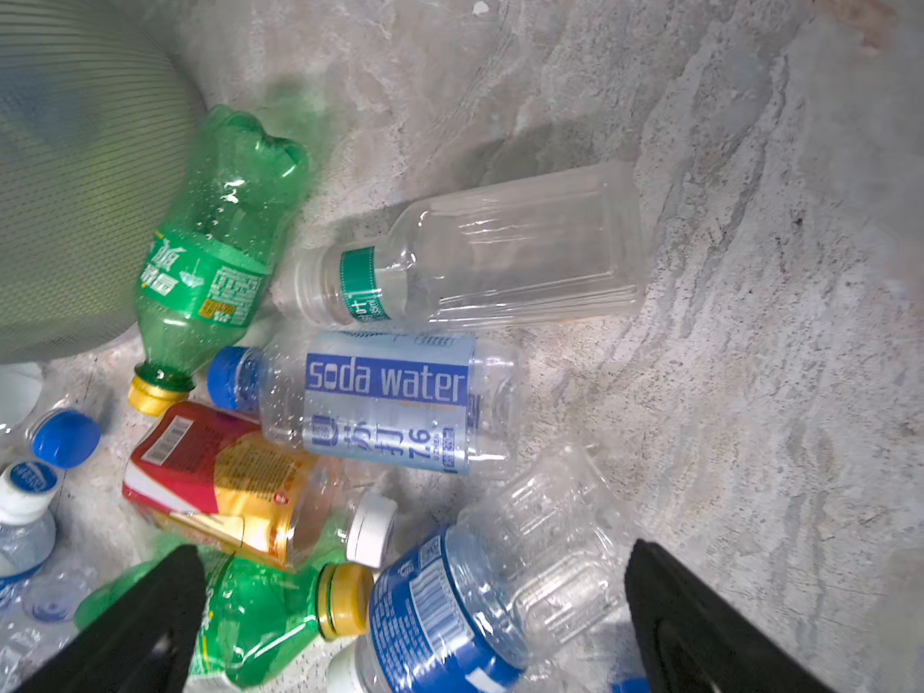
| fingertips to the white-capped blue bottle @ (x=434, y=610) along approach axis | 2 inches |
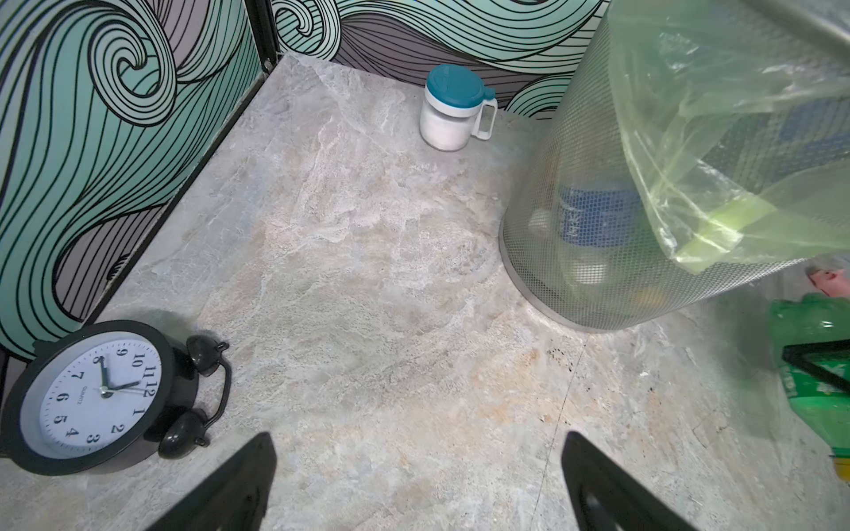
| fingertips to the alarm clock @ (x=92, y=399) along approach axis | 4 inches |
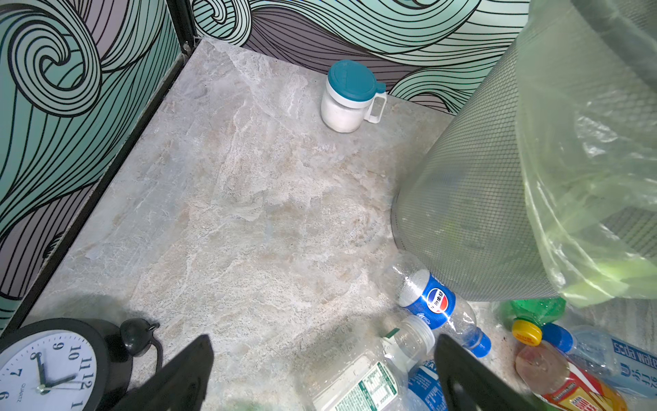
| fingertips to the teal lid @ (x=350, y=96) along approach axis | 14 inches |
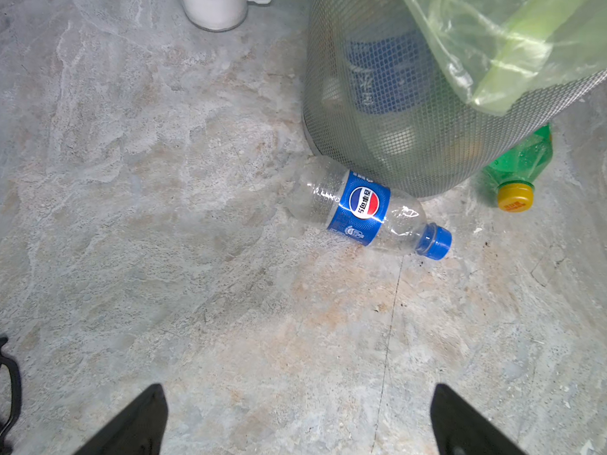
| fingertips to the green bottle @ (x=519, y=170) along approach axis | 9 inches |
